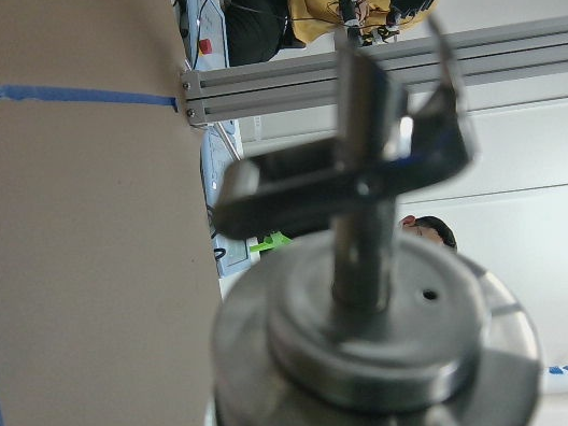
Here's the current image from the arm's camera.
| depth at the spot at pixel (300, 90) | 23 inches. |
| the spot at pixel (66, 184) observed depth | 14 inches. |
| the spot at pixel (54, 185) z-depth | 14 inches. |
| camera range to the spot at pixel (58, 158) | 14 inches. |
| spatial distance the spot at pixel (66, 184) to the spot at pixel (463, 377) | 12 inches. |
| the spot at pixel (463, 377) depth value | 5 inches. |
